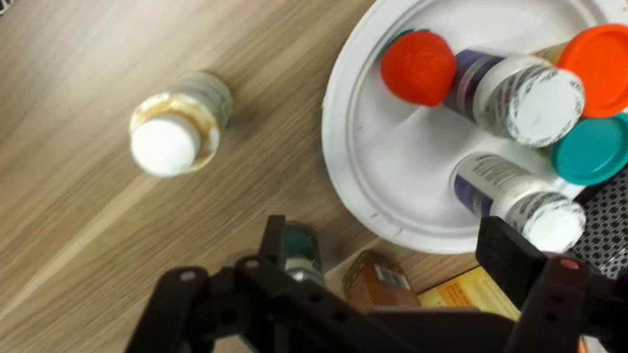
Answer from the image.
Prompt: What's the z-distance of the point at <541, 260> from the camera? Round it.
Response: 5 inches

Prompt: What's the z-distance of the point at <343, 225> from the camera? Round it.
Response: 12 inches

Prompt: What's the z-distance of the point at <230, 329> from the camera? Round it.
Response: 4 inches

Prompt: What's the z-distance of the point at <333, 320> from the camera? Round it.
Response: 3 inches

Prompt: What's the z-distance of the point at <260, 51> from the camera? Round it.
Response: 9 inches

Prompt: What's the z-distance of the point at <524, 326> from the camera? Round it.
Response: 3 inches

